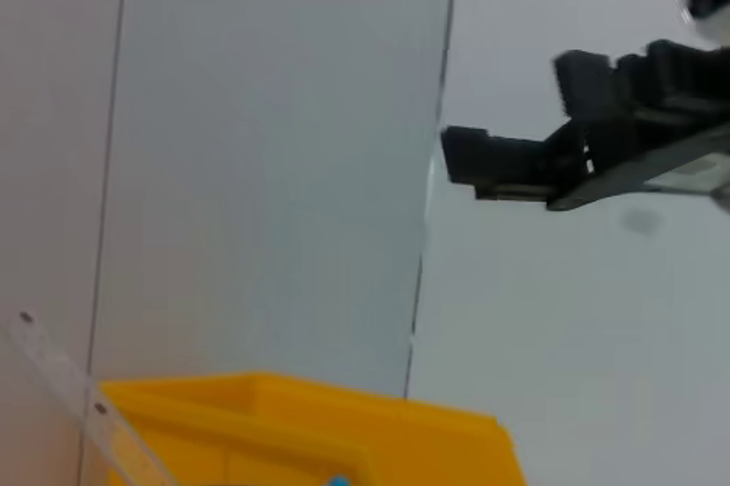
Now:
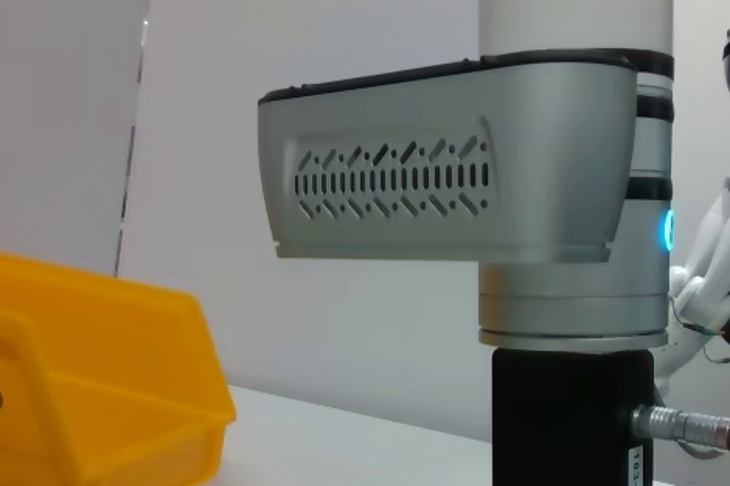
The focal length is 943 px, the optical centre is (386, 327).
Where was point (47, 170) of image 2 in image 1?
[351, 303]
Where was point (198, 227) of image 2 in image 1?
[483, 347]
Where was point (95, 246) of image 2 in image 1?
[390, 369]
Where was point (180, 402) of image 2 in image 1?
out of view
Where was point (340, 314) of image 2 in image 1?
[630, 427]
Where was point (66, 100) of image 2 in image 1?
[365, 240]
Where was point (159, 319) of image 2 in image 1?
[467, 440]
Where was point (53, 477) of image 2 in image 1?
out of view
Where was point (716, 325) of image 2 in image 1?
out of view
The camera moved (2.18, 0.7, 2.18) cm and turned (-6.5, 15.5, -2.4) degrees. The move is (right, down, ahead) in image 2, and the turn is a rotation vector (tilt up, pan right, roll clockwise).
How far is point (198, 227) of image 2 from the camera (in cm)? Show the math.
Match in image 1: (483, 347)
Lens distortion: small
With the camera's turn undone = (483, 347) rotated by (6.5, -15.5, 2.4) degrees = (227, 238)
Parallax in x = 227 - 198 = 29 px
Pixels from centre = 227 - 386 = -159 px
Depth = (focal length * move right - pixels from centre * move ahead) / parallax = (943 * 2.18 - (-159) * 2.18) / 29 = (2055.74 - (-346.62)) / 29 = 2402.36 / 29 = 82.8 cm
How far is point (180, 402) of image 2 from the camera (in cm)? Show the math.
Match in image 1: out of view, so can't triangulate
Depth: about 52.3 cm
